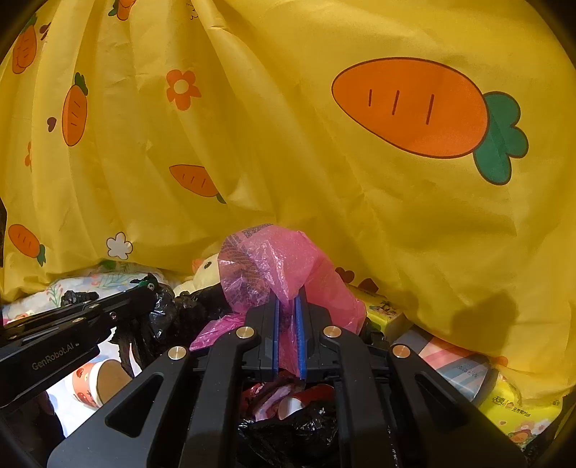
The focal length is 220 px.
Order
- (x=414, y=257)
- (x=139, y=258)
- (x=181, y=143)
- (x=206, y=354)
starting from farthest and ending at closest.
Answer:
(x=139, y=258) → (x=181, y=143) → (x=414, y=257) → (x=206, y=354)

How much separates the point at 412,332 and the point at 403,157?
0.252 m

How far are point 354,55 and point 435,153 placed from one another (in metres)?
0.100

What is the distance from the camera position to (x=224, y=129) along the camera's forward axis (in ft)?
1.242

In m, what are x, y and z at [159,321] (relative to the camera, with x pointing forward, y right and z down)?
(0.131, -0.090, 0.061)

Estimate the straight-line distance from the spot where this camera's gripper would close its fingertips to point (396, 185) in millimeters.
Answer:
147

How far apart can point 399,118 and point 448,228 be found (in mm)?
104

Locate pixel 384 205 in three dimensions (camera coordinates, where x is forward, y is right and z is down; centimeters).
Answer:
(23.2, 11.0, -3.5)

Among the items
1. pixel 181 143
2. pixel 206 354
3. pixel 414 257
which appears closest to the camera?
pixel 206 354

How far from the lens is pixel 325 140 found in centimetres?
24.4

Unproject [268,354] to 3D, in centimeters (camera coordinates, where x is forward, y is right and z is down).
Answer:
(7.1, -0.6, 4.2)

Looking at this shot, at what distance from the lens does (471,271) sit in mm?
150

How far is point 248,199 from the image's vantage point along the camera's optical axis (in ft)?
1.371

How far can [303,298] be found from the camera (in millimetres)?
101

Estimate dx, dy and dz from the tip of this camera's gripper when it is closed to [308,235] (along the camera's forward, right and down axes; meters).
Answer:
(0.265, 0.038, -0.037)

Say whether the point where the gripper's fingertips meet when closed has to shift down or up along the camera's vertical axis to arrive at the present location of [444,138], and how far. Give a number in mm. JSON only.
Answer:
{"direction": "up", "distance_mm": 106}

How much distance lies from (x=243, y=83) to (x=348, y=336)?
0.973 ft

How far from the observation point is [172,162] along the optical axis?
434mm

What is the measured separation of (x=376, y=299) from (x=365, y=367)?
1.043ft

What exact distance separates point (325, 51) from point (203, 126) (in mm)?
278

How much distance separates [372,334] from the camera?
0.629ft

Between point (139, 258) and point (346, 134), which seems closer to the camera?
point (346, 134)

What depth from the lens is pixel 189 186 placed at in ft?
1.558

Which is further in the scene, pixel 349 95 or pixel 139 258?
pixel 139 258

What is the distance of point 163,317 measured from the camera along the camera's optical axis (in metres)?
0.134

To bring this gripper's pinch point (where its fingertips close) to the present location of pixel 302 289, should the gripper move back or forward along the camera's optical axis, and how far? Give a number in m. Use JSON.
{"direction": "back", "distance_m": 0.021}

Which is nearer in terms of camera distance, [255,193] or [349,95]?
[349,95]
